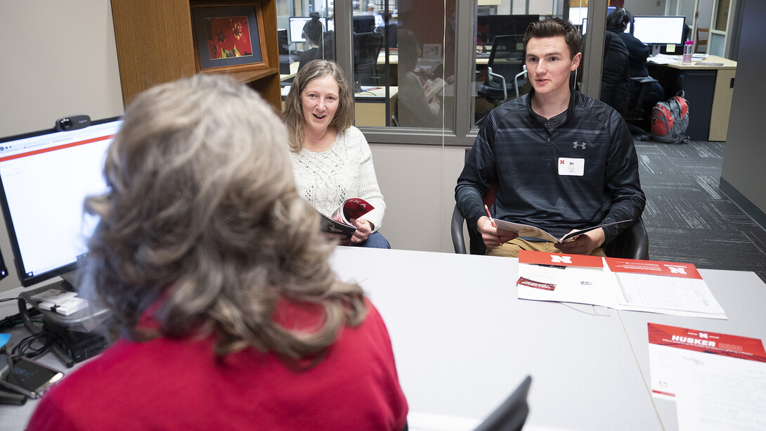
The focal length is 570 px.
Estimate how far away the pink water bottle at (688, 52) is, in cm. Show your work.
Opposite edges: (689, 40), (686, 65)
Physical size: about 29.5 cm
Apparent size = sqrt((689 - 686)^2 + (65 - 40)^2) = 25 px
Distance = focal length * physical size / apparent size = 570 * 29.5 / 25 = 672.6 cm
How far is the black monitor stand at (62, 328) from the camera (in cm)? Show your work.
Opposite edges: (31, 289), (100, 353)
Physical size: about 20.9 cm
Apparent size = sqrt((100 - 31)^2 + (353 - 289)^2) = 94 px
Distance = focal length * physical size / apparent size = 570 * 20.9 / 94 = 126.7 cm
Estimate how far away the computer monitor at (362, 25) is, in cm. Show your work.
Opposite edges: (352, 24), (375, 24)
Physical size: about 12.6 cm
Apparent size = 375 - 352 = 23 px
Distance = focal length * physical size / apparent size = 570 * 12.6 / 23 = 312.3 cm
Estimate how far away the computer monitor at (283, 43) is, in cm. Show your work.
Opposite edges: (282, 29), (284, 54)
Physical size: about 15.1 cm
Apparent size = sqrt((284 - 282)^2 + (54 - 29)^2) = 25 px
Distance = focal length * physical size / apparent size = 570 * 15.1 / 25 = 344.3 cm
